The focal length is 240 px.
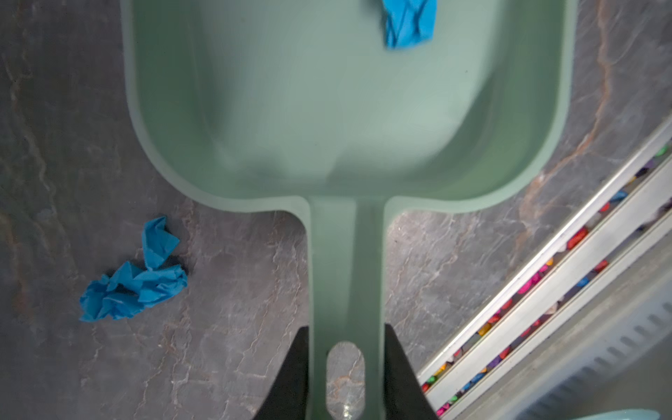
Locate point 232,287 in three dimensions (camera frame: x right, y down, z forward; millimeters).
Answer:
(-66, 46, 144)

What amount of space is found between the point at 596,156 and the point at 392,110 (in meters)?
0.112

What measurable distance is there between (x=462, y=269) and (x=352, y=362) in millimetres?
97

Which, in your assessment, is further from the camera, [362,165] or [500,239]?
[500,239]

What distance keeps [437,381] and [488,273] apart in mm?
100

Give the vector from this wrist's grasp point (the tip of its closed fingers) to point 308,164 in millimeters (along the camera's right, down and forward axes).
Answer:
(-14, -69, 16)

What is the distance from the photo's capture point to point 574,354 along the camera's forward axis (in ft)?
0.571

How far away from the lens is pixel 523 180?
75mm

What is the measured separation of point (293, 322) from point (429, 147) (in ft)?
0.424

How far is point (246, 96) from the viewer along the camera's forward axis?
10.4 cm

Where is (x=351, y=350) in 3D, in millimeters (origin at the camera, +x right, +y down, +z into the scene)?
(8, 88, 155)

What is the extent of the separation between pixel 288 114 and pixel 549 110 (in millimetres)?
97

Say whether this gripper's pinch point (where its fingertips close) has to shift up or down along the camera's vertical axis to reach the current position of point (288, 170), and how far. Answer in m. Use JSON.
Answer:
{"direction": "up", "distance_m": 0.066}

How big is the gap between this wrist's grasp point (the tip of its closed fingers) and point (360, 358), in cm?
7.1

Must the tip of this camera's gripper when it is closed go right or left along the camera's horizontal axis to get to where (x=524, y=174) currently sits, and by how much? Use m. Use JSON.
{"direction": "right", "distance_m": 0.060}

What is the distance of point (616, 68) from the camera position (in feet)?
0.356

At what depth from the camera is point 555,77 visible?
0.077 meters

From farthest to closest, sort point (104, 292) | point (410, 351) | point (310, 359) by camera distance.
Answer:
point (410, 351) > point (104, 292) > point (310, 359)

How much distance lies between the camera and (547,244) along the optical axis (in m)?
0.142

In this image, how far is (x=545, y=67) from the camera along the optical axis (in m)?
0.081

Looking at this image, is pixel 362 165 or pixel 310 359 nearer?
pixel 310 359

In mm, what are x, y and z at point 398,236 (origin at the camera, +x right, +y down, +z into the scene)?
(33, 16, 135)

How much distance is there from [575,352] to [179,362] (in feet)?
0.937

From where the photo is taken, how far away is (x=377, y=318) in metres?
0.072

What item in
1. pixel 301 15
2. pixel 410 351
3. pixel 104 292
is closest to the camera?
pixel 301 15

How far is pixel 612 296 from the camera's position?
0.158 metres
